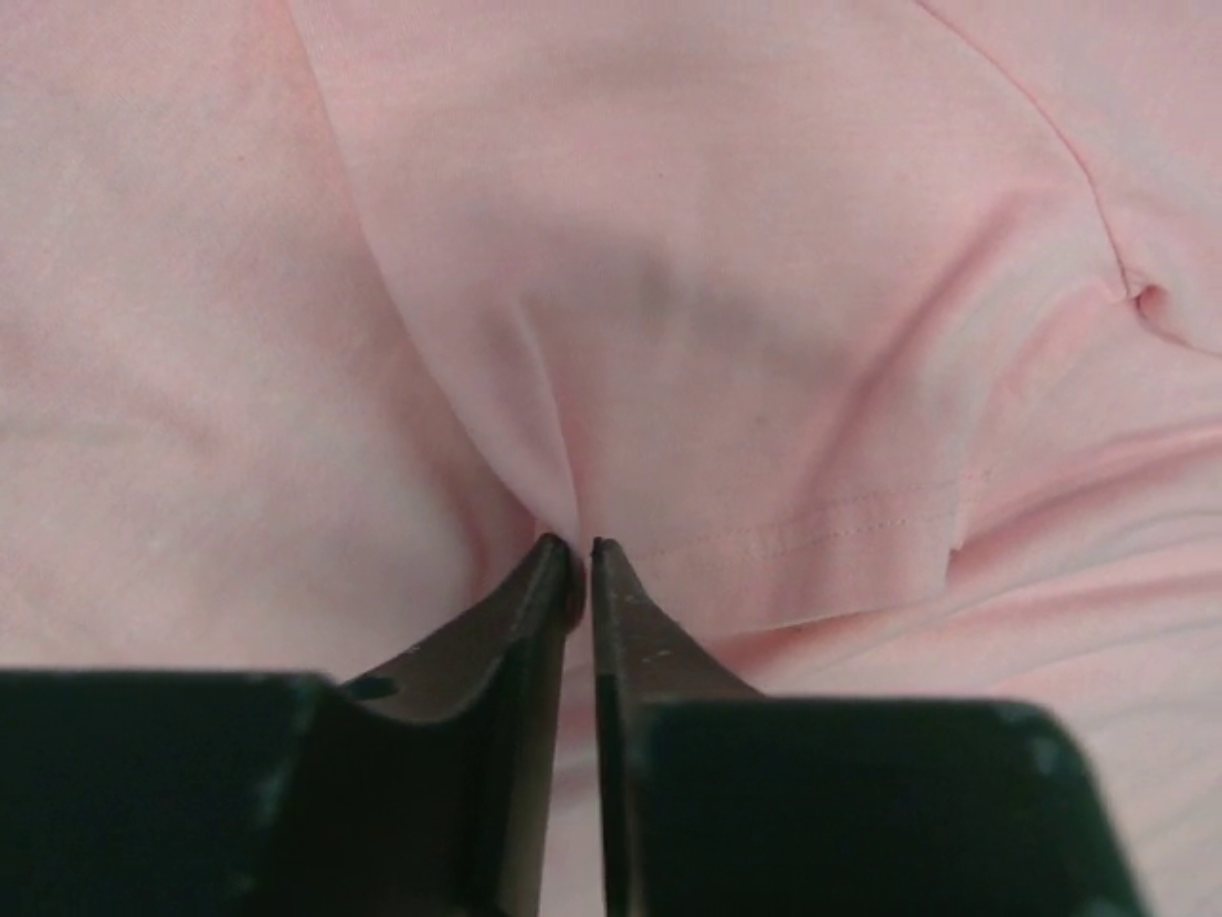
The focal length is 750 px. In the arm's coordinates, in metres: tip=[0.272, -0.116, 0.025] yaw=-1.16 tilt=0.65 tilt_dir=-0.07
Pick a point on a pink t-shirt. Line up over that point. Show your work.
Pink t-shirt: pixel (726, 287)
Going straight down, the gripper lands at: (560, 527)
Error right in the image ≈ 0.036 m
Error up in the image ≈ 0.051 m
Image right, in the arm's axes = (cos(yaw), sin(yaw)) = (cos(-1.16), sin(-1.16)) = (0.399, -0.917)
Image up, in the arm's axes = (-sin(yaw), cos(yaw)) = (0.917, 0.399)
Move = error right · image right + error up · image up = 0.036 · (0.399, -0.917) + 0.051 · (0.917, 0.399) = (0.061, -0.013) m
Goal = tip + move = (0.272, -0.116) + (0.061, -0.013) = (0.333, -0.129) m
Length of the move = √(0.061² + (-0.013)²) = 0.062 m
Lined up already (within 0.02 m)? 0.062 ≥ 0.02, so no
